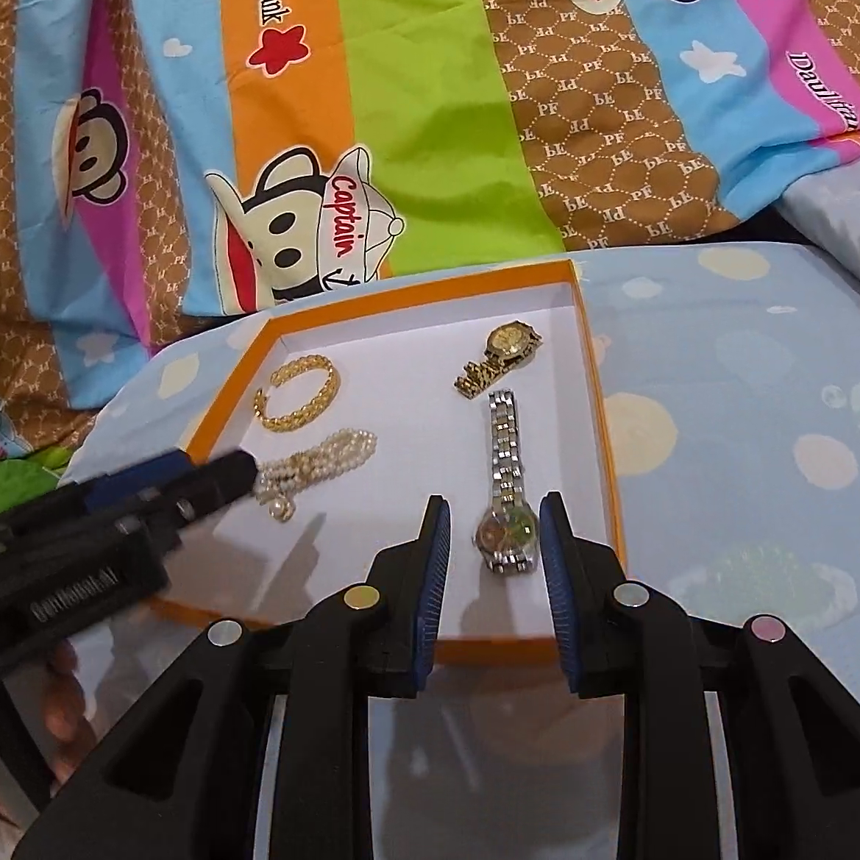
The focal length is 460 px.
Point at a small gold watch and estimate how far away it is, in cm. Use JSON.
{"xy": [513, 343], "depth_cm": 23.4}
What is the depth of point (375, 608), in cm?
7.4
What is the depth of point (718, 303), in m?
0.24
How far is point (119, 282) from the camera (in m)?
0.46
